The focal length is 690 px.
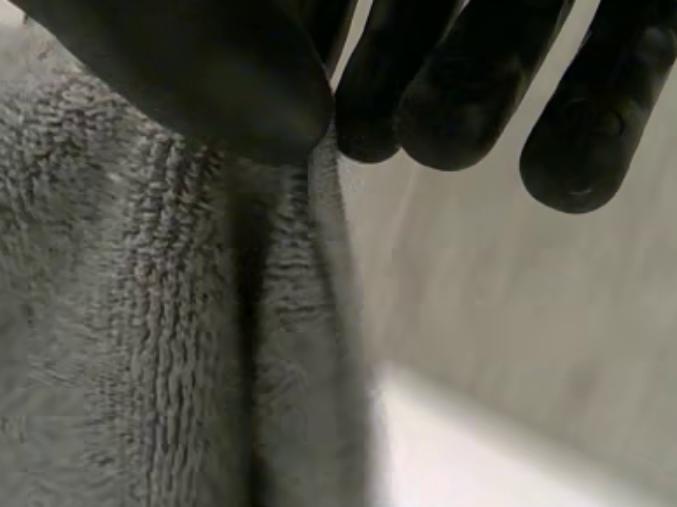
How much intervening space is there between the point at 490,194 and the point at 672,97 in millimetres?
166

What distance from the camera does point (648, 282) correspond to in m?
0.55

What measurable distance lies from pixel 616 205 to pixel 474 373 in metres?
0.20

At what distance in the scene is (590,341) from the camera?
0.58 metres

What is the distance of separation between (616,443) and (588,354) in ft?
0.25

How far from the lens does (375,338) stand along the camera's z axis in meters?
0.68

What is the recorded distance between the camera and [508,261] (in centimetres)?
60.6

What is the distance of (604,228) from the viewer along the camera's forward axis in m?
0.56

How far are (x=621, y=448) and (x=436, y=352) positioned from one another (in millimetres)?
177

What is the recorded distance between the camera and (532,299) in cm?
59.9

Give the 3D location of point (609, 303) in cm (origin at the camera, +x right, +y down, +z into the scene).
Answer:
(22.5, 4.1, 56.7)

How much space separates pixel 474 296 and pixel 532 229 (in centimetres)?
8.1

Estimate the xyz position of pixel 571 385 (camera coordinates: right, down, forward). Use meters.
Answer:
(0.199, 0.113, 0.591)

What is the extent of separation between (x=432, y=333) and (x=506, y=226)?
0.406 feet

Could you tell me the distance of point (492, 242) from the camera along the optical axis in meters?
0.61

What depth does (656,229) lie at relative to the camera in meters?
0.54

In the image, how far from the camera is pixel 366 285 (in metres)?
0.68

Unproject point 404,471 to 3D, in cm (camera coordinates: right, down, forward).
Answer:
(5.0, 16.1, 52.1)
